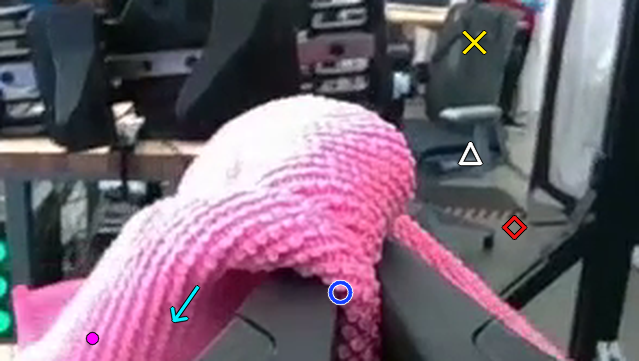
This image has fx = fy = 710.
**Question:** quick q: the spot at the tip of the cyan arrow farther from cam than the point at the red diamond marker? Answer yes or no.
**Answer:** No.

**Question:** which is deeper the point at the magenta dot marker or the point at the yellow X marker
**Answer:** The point at the yellow X marker.

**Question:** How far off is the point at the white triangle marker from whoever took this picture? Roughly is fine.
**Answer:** 322 cm.

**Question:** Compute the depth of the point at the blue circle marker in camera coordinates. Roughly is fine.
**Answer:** 8 cm.

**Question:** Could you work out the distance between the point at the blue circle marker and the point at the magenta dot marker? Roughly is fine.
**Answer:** 3 cm.

